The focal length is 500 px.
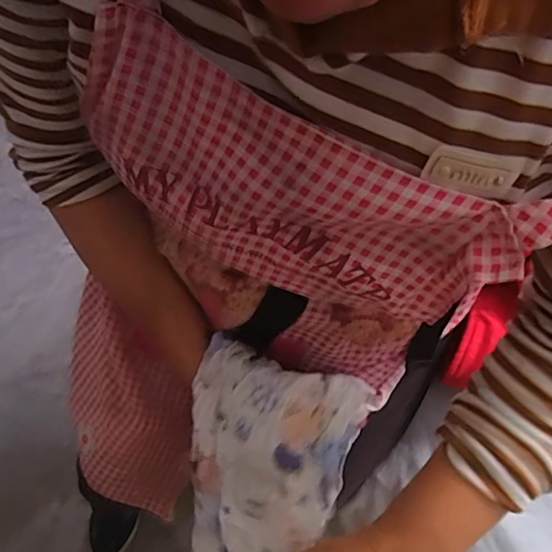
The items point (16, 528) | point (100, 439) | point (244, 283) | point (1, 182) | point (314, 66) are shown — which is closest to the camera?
point (314, 66)

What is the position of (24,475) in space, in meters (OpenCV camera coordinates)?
(-0.525, 0.417, 1.021)

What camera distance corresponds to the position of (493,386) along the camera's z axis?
0.342 metres

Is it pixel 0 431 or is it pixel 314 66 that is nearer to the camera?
pixel 314 66

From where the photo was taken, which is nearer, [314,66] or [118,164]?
[314,66]

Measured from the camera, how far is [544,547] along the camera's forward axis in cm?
46.1

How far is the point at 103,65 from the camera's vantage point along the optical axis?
0.848 feet

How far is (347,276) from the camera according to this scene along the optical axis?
30.0 centimetres

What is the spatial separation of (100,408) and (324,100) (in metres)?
0.455

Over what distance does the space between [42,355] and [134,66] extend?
1.007 metres

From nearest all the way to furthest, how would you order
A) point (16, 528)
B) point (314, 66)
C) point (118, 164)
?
point (314, 66) < point (118, 164) < point (16, 528)

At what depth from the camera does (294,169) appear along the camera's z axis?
257 millimetres

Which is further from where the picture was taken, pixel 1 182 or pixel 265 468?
pixel 1 182

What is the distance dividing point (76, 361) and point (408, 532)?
417mm

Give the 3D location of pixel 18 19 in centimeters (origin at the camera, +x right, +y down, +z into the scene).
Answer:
(-14.9, -14.7, 29.4)

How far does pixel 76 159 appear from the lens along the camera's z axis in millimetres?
396

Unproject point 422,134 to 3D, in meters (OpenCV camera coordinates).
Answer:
(0.067, -0.065, 0.234)

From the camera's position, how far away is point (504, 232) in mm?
253

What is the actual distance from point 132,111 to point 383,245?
0.512 feet

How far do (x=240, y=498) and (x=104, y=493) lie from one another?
256 mm

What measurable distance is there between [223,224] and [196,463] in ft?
0.760

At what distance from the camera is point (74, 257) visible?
1.216 m

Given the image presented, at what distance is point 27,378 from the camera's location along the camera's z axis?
1.086m
